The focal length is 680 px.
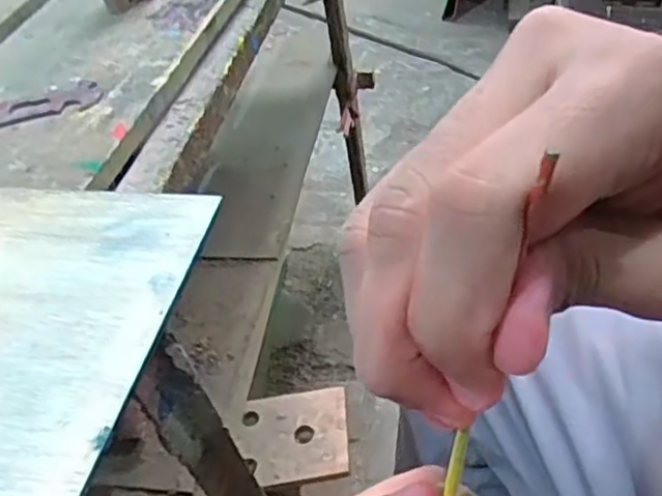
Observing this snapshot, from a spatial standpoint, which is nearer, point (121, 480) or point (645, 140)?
point (645, 140)

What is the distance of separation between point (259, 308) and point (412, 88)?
3.454 feet

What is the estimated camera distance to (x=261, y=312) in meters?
0.742

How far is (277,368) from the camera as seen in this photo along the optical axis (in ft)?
3.662

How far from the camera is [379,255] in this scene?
123mm

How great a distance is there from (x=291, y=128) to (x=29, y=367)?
632mm

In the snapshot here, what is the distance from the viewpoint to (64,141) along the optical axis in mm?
497

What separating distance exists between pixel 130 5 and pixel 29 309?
34.8 cm

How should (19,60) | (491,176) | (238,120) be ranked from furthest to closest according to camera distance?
1. (238,120)
2. (19,60)
3. (491,176)

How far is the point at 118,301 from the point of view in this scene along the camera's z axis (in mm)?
374

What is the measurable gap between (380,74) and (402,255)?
1.640m

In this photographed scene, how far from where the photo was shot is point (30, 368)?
355 mm

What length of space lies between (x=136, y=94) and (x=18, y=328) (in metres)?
0.220

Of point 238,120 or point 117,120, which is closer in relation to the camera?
point 117,120

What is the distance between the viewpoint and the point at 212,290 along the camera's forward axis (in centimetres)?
76.5

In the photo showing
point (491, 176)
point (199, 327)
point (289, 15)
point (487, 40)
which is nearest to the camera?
point (491, 176)

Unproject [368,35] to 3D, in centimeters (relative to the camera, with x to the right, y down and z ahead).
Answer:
(10.5, -57.9, 184.3)

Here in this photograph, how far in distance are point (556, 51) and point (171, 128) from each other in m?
0.435

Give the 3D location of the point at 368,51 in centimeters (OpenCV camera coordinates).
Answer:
(10.2, -51.6, 177.4)

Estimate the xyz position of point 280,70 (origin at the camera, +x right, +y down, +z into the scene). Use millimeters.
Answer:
(-72, -263, 1025)

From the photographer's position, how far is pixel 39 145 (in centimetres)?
49.9

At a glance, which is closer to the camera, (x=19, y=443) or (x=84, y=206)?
(x=19, y=443)

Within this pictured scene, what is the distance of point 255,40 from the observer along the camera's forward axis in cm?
64.2
